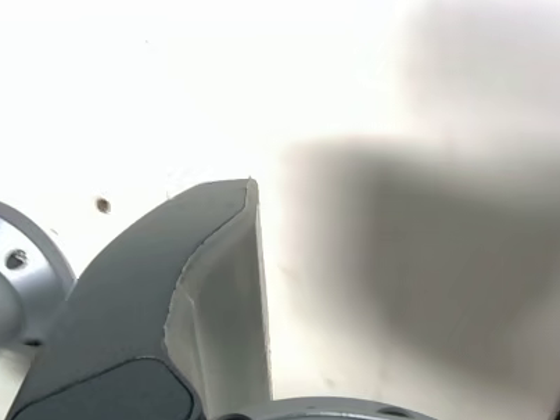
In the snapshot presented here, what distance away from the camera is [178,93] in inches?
9.22

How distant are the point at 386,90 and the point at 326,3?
0.039 meters

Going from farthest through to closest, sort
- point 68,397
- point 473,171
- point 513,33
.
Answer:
point 473,171, point 513,33, point 68,397

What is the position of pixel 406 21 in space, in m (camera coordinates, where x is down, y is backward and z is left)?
(-0.066, -0.196, -0.045)

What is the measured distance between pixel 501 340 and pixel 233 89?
0.160 meters

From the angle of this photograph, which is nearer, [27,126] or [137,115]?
[137,115]

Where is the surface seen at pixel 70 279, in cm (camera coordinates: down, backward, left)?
(3.9, -29.8, 11.8)

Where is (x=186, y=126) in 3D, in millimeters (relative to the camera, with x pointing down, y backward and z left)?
(-37, -240, 42)

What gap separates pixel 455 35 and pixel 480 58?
1.2 centimetres

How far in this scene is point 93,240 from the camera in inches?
11.27

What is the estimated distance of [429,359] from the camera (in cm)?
25.7

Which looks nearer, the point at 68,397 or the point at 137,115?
the point at 68,397

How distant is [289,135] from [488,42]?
82mm

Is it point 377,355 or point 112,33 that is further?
point 377,355

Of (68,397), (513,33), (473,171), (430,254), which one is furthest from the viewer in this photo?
(430,254)

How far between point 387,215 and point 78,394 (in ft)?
0.586

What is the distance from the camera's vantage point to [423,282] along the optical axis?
240 millimetres

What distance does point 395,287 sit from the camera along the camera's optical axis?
0.245 meters

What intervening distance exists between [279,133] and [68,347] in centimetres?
16.4

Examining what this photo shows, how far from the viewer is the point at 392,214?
0.755ft

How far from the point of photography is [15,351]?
35.3 centimetres

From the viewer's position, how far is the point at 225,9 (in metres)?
0.213

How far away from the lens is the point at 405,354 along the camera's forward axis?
260mm
